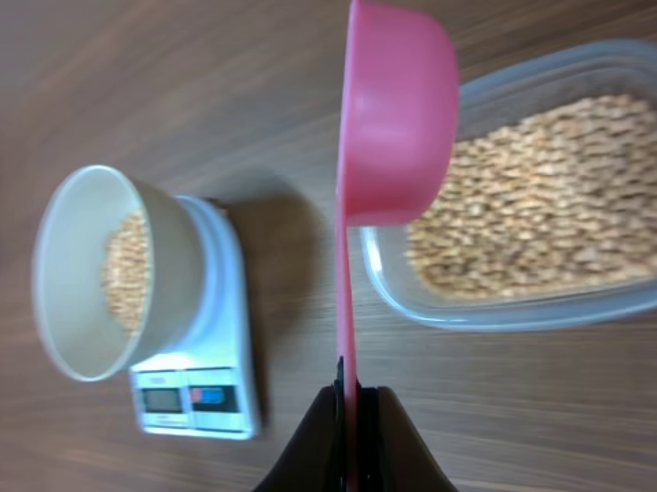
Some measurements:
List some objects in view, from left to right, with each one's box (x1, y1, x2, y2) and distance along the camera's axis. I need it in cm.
1. white bowl: [33, 165, 203, 381]; 38.4 cm
2. white digital kitchen scale: [130, 197, 261, 440]; 38.2 cm

